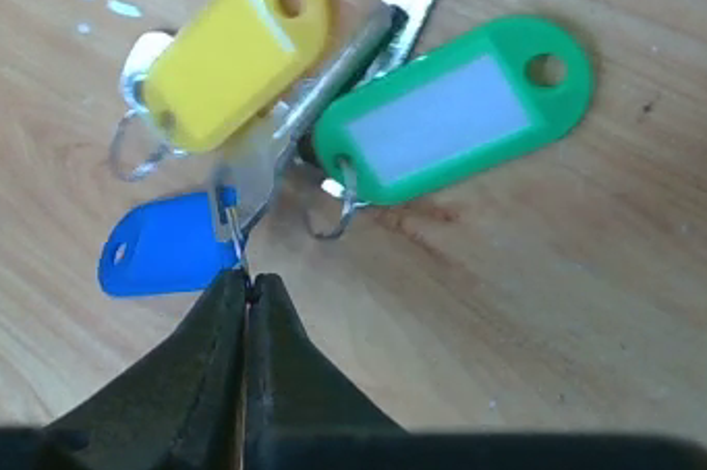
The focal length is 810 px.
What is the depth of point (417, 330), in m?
0.16
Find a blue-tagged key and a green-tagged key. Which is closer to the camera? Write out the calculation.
Blue-tagged key: pixel (162, 247), depth ≈ 17.0 cm
Green-tagged key: pixel (453, 110), depth ≈ 13.0 cm
Comparison: 13.0 < 17.0
Closer: green-tagged key
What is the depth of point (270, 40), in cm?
14.6
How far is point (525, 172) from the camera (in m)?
0.14
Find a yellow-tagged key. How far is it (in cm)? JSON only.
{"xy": [229, 52], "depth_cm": 15.1}
